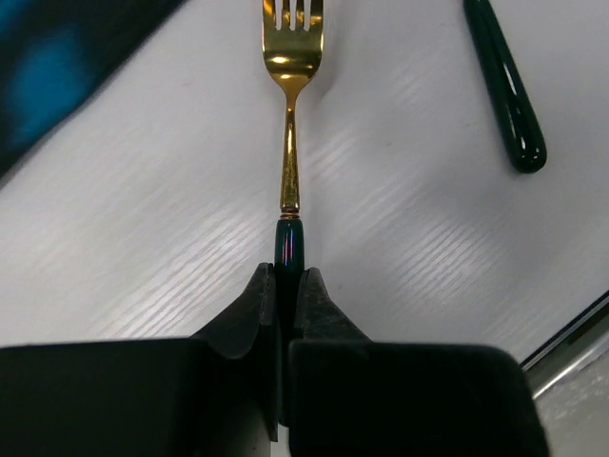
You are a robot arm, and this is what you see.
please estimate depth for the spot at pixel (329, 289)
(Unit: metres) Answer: Around 0.166 m.
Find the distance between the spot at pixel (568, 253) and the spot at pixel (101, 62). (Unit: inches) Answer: Around 9.0 in.
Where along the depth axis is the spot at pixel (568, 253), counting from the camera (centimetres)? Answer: Roughly 16.1 cm from the viewpoint.
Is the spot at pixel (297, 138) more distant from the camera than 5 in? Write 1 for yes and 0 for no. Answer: 1
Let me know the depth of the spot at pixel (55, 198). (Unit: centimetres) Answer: Estimated at 17.3 cm.
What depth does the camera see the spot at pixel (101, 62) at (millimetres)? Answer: About 171 mm from the camera.
